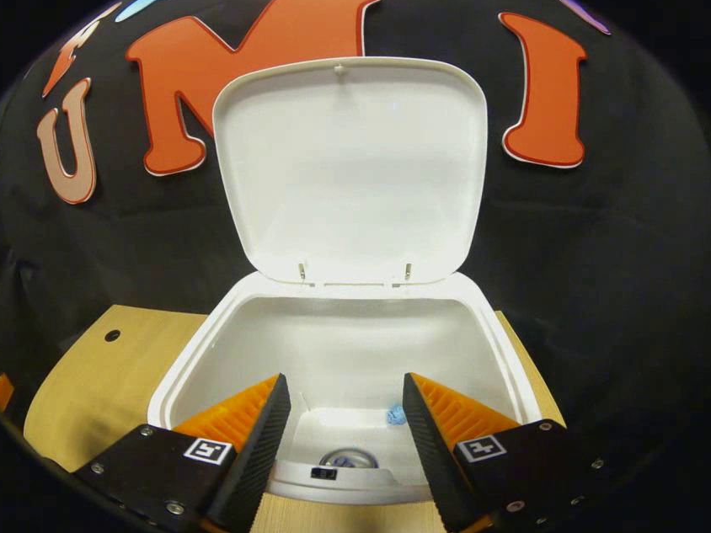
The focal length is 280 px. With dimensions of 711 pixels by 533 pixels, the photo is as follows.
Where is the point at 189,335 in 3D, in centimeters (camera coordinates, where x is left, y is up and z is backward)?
(39.5, -19.0, -55.0)

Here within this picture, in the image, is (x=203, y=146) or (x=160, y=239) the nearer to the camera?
(x=203, y=146)

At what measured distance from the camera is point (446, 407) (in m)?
0.104

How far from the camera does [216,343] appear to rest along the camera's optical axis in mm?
163

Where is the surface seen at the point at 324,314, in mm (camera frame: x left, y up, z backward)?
(27, -48, -235)

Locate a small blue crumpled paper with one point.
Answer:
(396, 413)

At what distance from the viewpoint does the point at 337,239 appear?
0.681 ft

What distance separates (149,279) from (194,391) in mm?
552

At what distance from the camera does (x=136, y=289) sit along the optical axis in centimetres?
55.1

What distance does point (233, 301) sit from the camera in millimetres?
200

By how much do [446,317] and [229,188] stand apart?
210 mm

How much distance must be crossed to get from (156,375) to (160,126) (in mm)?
541

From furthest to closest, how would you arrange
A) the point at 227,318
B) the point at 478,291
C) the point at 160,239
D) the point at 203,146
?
1. the point at 160,239
2. the point at 203,146
3. the point at 478,291
4. the point at 227,318

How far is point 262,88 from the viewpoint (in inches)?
5.39

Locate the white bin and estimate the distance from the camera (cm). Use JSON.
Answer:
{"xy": [339, 350], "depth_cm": 26.5}

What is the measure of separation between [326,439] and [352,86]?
1.426 ft

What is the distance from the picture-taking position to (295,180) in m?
0.180

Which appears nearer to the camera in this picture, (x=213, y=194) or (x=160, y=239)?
(x=213, y=194)

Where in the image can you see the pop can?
(348, 457)

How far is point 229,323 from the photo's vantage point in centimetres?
18.3
